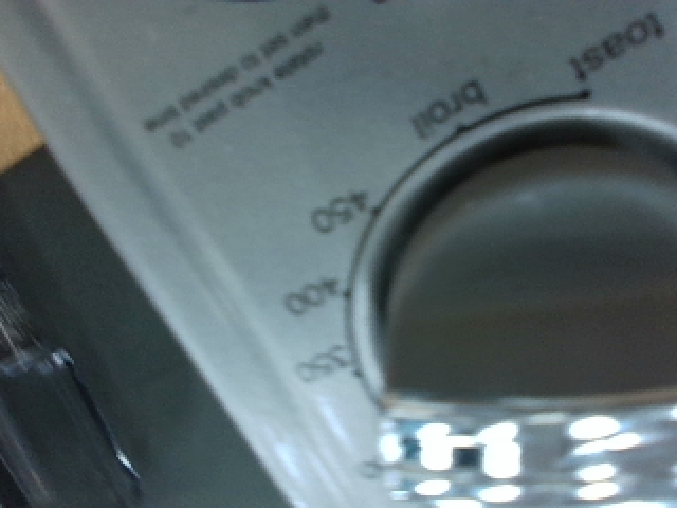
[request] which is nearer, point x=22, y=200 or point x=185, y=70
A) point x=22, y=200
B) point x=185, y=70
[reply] B
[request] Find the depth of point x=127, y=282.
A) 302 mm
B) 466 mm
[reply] B
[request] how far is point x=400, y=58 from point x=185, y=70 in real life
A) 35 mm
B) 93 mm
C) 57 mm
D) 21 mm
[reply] D
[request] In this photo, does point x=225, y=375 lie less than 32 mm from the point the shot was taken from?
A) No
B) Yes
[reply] A
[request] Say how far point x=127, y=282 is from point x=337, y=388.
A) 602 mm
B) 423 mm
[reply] B
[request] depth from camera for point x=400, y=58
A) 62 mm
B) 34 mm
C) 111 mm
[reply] A
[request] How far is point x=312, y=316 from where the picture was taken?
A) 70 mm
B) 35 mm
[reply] A
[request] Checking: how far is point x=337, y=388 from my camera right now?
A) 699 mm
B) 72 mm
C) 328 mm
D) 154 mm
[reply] B
